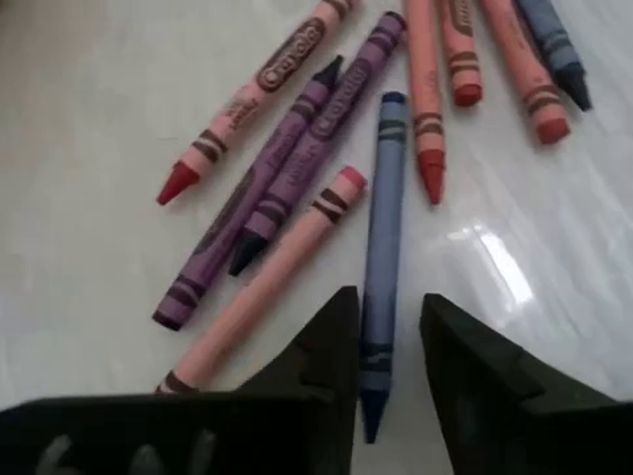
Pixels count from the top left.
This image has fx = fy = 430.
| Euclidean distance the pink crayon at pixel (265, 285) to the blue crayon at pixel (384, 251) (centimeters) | 3 |
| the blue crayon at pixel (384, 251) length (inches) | 4 |
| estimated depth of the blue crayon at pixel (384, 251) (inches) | 4 |
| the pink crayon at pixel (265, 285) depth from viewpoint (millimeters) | 110 |
